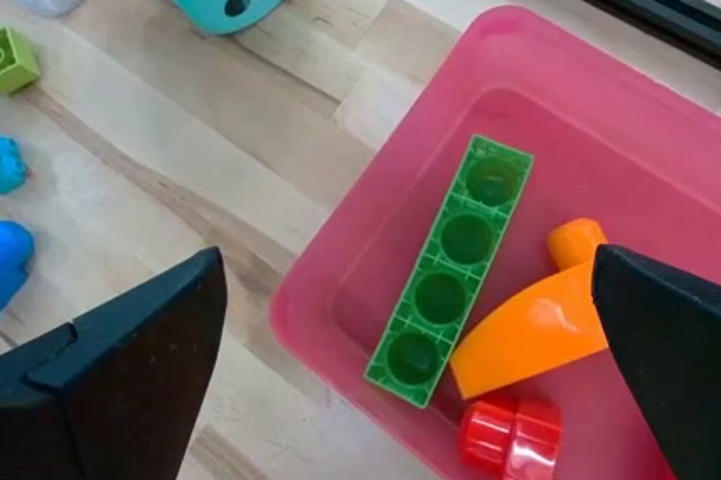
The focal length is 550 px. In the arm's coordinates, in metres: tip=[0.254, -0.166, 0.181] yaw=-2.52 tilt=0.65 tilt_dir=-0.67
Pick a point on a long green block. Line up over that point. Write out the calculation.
Long green block: pixel (448, 273)
Spot straight below the gripper: (461, 309)
Gap right in the image ≈ -0.005 m
Gap up in the image ≈ 0.017 m
Image right, in the arm's axes = (cos(yaw), sin(yaw)) = (cos(-2.52), sin(-2.52)) = (-0.813, -0.582)
Image up, in the arm's axes = (-sin(yaw), cos(yaw)) = (0.582, -0.813)
Move = gap right × image right + gap up × image up = -0.005 × (-0.813, -0.582) + 0.017 × (0.582, -0.813) = (0.014, -0.011) m
New position = tip + move = (0.254, -0.166) + (0.014, -0.011) = (0.268, -0.177) m
Distance to move = √(0.014² + (-0.011)²) = 0.018 m
Lined up before moving (within 0.02 m)? 0.018 < 0.02, so yes
